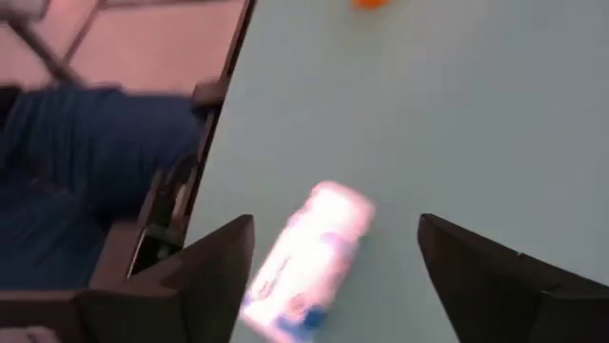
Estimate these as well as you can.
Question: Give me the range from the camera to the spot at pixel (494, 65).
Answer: roughly 235 mm

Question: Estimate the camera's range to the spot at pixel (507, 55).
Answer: roughly 236 mm

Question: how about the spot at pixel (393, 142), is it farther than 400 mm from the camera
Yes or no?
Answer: no

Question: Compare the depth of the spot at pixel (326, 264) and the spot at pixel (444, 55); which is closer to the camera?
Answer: the spot at pixel (326, 264)

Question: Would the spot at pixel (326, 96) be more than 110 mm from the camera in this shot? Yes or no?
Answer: yes

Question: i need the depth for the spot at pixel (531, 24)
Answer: roughly 243 mm

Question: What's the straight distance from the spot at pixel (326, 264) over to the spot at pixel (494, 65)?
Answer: roughly 202 mm

